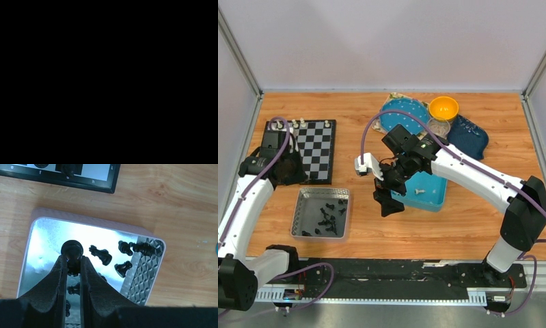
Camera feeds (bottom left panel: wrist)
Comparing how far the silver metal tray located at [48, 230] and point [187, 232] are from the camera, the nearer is the silver metal tray located at [48, 230].
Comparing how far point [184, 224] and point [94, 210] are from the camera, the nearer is point [94, 210].
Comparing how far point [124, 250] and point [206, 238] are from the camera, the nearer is point [124, 250].
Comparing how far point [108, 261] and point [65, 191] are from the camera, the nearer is point [65, 191].
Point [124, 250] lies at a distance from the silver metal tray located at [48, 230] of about 110 millimeters.
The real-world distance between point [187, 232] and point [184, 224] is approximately 14 millimeters.
